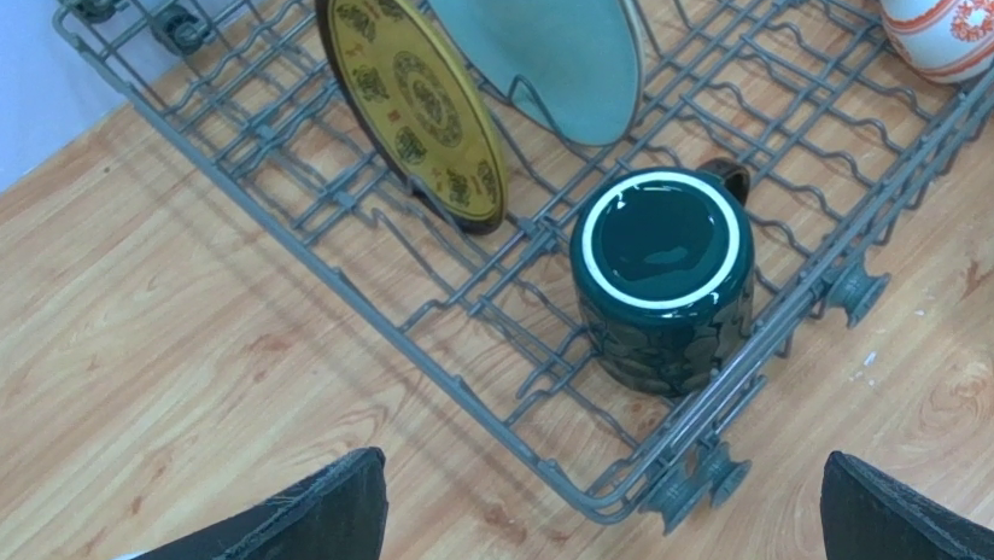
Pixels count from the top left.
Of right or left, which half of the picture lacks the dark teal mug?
Left.

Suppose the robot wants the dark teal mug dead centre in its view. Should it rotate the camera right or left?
Right.

